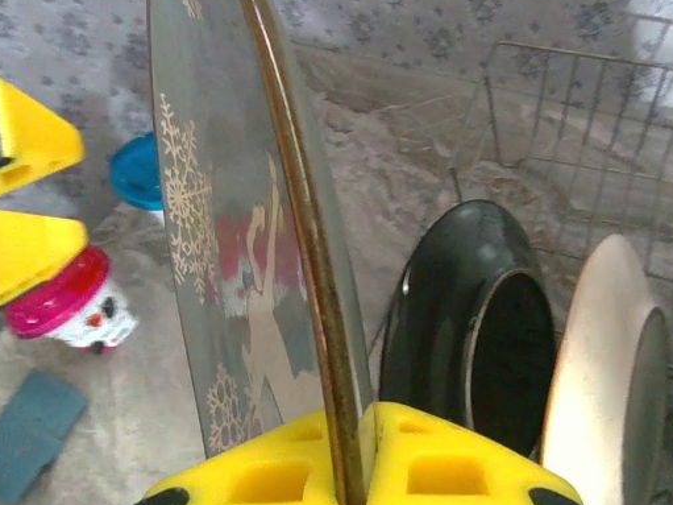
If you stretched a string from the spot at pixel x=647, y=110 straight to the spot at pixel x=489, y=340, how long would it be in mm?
412 mm
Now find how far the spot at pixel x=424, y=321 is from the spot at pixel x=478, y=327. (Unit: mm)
37 mm
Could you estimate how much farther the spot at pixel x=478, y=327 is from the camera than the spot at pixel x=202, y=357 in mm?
87 mm
